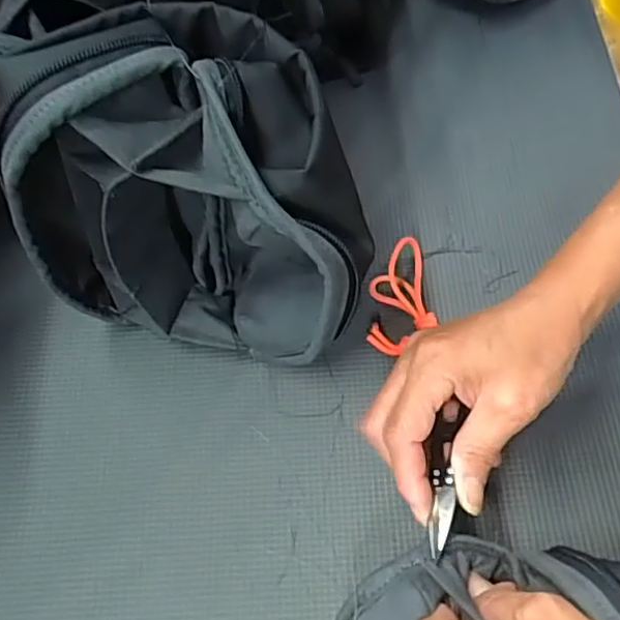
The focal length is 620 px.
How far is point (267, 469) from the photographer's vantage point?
335mm

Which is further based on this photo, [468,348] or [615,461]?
[615,461]

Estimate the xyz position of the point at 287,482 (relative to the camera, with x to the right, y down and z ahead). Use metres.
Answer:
(-0.012, 0.092, 0.331)

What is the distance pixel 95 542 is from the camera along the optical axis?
323mm

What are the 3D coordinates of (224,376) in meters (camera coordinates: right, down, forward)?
(-0.049, 0.038, 0.355)

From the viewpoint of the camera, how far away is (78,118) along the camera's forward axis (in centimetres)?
24.0

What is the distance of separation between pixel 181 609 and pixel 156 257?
180mm

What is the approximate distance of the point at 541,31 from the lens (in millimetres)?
490

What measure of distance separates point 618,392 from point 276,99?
0.826ft

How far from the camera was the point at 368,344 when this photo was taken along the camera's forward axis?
14.39 inches

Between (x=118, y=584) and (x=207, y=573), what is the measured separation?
1.76 inches

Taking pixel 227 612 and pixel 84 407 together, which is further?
pixel 84 407

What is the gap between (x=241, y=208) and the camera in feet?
0.808

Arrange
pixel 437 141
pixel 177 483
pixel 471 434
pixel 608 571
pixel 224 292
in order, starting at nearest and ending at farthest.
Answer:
pixel 608 571 → pixel 471 434 → pixel 177 483 → pixel 224 292 → pixel 437 141

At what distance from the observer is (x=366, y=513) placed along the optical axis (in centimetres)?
32.4

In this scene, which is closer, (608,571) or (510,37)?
(608,571)

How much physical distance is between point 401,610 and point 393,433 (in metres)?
0.072

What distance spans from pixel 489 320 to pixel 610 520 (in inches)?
5.18

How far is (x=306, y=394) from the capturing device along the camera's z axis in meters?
0.355

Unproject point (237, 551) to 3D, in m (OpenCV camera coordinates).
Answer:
(-0.037, 0.123, 0.318)

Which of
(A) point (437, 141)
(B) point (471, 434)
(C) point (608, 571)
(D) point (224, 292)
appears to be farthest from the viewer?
(A) point (437, 141)

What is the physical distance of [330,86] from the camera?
0.464 metres

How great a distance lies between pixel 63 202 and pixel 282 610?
0.746ft
